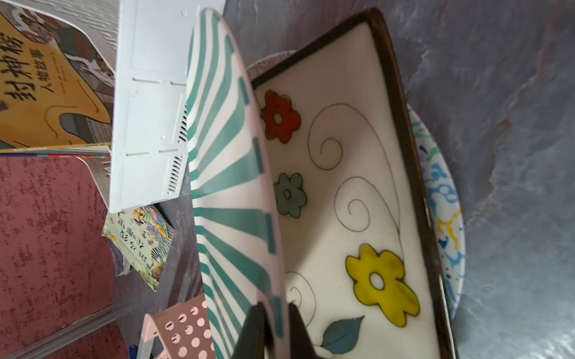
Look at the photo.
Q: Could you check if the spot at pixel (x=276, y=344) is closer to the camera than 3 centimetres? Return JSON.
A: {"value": false}
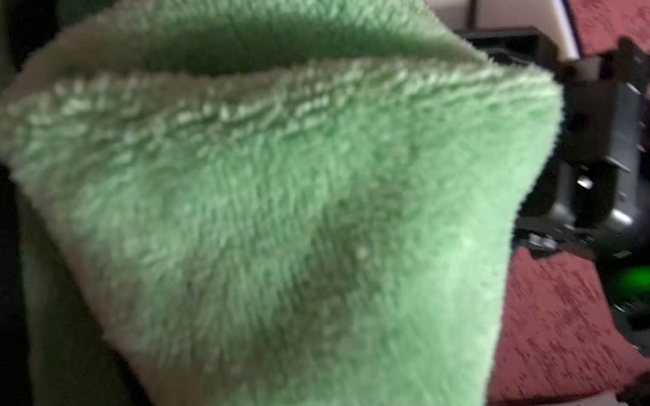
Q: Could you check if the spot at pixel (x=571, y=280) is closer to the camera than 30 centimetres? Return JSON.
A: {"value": false}
